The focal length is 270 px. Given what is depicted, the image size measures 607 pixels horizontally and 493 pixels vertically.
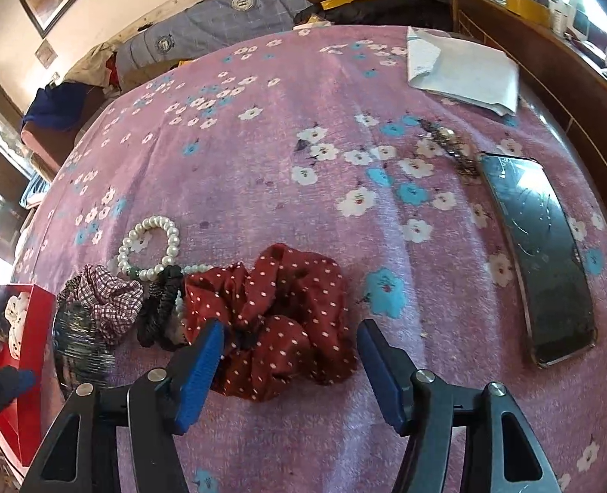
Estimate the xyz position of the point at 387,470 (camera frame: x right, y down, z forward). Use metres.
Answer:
(0.048, 0.120, 0.099)

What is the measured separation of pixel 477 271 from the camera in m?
0.141

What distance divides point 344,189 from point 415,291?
3.46 inches

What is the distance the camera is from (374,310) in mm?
144

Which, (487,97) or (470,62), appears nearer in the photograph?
(487,97)

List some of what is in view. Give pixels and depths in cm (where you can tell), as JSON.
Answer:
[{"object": "phone", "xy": [544, 258]}, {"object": "red dotted scrunchie", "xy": [277, 315], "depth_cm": 12.4}, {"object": "white folded paper", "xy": [462, 68], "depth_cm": 23.3}, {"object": "beaded hair clip", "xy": [452, 150], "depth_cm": 18.4}, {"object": "pearl bracelet", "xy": [152, 250]}]

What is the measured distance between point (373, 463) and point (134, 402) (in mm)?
123

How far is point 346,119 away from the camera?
0.228 m

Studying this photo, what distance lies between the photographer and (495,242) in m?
0.145

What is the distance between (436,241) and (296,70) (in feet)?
0.961

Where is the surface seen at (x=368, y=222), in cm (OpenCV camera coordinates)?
(4.3, -1.6, 17.2)

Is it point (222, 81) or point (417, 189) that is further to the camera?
point (222, 81)

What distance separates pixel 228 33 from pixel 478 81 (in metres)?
1.416

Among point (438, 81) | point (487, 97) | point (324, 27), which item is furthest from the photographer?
point (324, 27)

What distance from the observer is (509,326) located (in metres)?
0.120

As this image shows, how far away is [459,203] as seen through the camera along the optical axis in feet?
0.540

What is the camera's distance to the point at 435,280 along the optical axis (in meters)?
0.145

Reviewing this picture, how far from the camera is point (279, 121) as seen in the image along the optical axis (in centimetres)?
24.7
